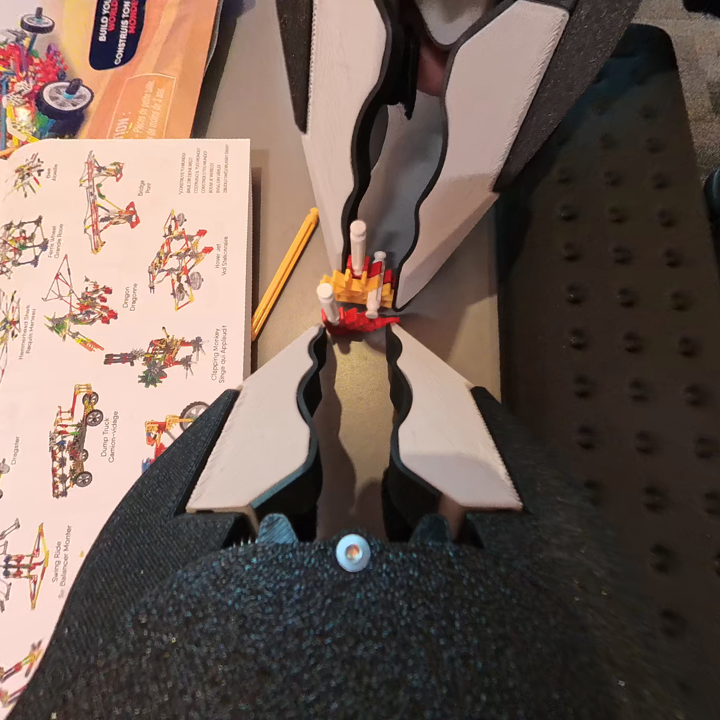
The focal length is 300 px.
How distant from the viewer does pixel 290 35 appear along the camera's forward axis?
96 mm

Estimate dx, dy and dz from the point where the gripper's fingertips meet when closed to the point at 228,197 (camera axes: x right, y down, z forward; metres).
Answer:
(-0.069, -0.070, 0.007)

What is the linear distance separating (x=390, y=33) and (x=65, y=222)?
174mm

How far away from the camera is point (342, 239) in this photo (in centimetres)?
13.1

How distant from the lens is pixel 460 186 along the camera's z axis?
103 mm

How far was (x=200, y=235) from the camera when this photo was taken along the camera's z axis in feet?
0.505

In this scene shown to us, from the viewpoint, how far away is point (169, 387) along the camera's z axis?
5.45 inches

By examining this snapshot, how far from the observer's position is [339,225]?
128 millimetres

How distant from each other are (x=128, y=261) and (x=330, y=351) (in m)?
0.109

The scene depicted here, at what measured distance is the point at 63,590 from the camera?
0.124m

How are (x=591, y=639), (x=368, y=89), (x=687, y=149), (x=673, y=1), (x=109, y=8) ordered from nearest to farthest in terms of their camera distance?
1. (x=591, y=639)
2. (x=368, y=89)
3. (x=687, y=149)
4. (x=109, y=8)
5. (x=673, y=1)

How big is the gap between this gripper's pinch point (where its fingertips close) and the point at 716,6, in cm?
27.8

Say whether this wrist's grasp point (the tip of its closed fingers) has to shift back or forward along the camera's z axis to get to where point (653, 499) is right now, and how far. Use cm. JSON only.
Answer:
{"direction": "back", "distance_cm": 3.1}

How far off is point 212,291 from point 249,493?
115mm

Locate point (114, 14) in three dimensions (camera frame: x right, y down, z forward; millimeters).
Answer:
(-155, -217, 190)

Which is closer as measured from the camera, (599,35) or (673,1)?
(599,35)

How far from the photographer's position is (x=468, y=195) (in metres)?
0.103

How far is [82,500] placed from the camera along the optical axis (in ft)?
0.427

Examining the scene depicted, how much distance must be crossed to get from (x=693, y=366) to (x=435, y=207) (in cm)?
13.3

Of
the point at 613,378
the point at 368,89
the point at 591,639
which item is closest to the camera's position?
the point at 591,639

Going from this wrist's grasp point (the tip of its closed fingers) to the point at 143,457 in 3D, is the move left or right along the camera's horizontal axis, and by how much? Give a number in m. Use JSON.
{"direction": "left", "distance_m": 0.095}

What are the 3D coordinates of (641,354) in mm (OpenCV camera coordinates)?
(124, -3, 133)

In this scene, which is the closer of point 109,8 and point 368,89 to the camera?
point 368,89

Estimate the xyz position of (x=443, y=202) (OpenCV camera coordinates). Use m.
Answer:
(0.030, -0.056, 0.107)

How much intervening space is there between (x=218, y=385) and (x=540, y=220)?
17.4cm

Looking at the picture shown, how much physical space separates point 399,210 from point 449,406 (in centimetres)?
13.0

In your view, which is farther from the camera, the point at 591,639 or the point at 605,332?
the point at 605,332
